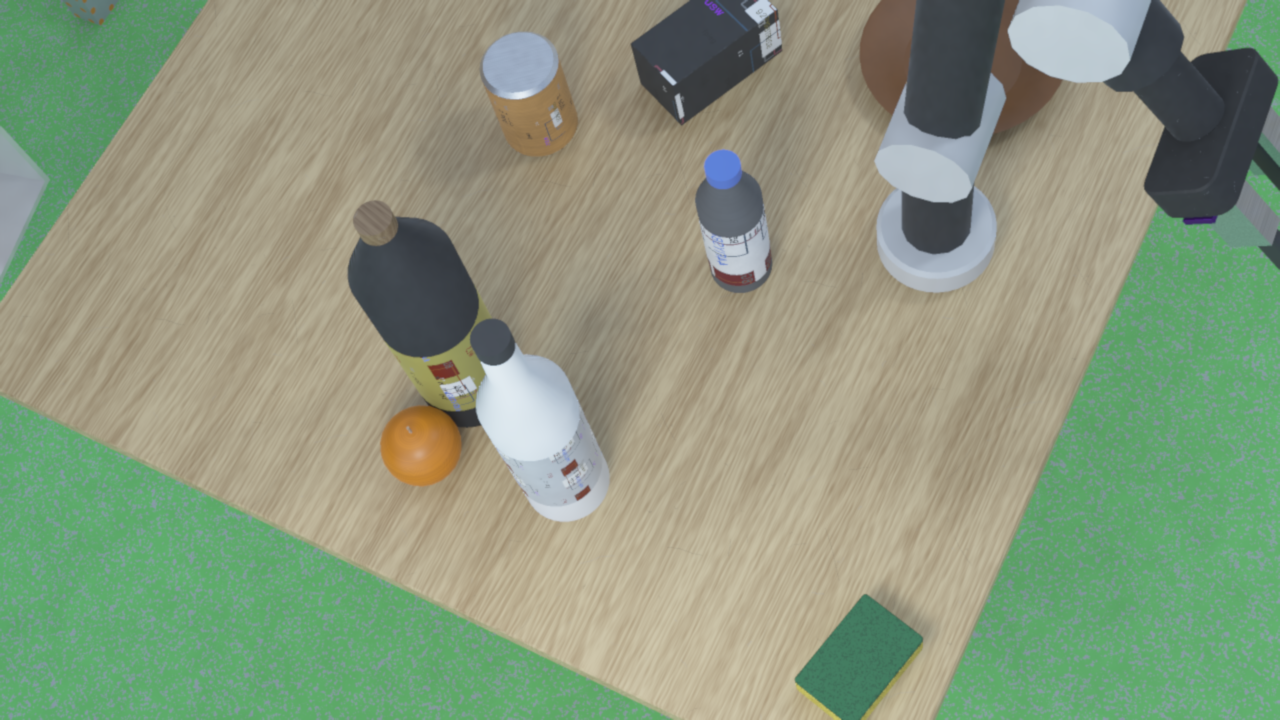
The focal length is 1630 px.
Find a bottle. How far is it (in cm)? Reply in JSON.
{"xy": [538, 426], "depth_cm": 124.8}
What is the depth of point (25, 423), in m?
2.380
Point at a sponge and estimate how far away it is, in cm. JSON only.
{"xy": [859, 661], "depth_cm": 130.7}
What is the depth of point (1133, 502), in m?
2.097
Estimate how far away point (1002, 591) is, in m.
2.074
